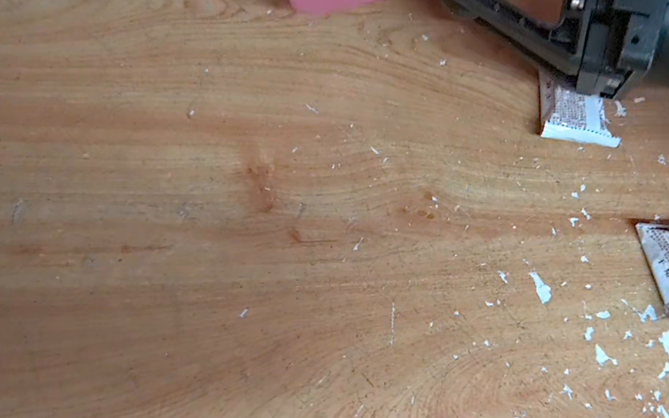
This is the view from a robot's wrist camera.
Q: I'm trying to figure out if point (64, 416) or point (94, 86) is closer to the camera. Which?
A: point (64, 416)
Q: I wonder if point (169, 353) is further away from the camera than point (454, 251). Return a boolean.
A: false
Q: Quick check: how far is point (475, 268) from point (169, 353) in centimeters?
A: 16.0 cm
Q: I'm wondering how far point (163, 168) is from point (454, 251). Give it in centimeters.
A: 15.3 cm
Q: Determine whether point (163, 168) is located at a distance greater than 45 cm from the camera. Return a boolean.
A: false
